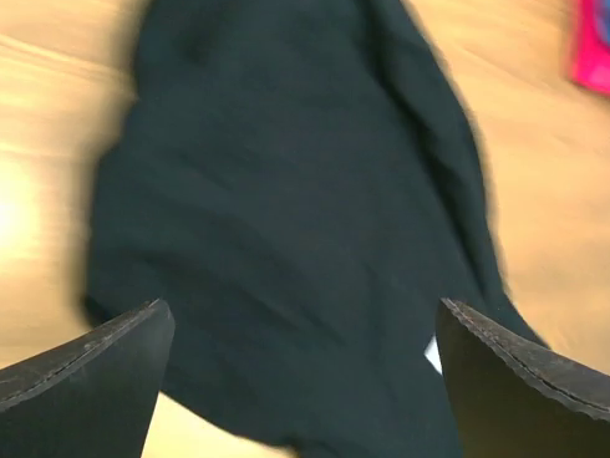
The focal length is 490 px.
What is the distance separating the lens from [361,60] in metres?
0.382

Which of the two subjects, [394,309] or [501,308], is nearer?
[394,309]

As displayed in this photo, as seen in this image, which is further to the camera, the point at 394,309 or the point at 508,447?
the point at 394,309

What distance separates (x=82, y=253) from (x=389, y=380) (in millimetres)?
246

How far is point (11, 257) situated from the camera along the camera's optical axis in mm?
259

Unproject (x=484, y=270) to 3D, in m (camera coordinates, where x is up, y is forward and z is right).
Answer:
(-0.039, 0.441, 0.166)

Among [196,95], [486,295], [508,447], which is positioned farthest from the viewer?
[486,295]

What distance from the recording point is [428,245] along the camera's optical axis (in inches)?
16.23

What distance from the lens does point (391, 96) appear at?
1.291 ft

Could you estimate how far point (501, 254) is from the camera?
1.507 ft

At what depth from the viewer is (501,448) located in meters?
0.096

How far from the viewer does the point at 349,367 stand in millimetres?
365

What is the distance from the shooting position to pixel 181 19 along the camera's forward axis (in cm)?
31.0

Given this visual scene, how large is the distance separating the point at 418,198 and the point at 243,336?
0.619ft

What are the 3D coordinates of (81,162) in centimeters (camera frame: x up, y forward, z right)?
(3.7, 27.9, -12.5)

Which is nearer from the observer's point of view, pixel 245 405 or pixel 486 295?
pixel 245 405

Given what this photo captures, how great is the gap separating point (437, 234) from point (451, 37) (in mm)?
177

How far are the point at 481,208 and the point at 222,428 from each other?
0.280m

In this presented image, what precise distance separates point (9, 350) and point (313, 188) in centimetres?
21.1

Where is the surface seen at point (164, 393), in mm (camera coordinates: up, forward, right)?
(-101, 294, -85)

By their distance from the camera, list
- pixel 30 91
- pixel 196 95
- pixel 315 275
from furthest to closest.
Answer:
pixel 315 275
pixel 196 95
pixel 30 91

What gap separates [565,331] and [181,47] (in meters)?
0.470

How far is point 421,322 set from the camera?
404 mm
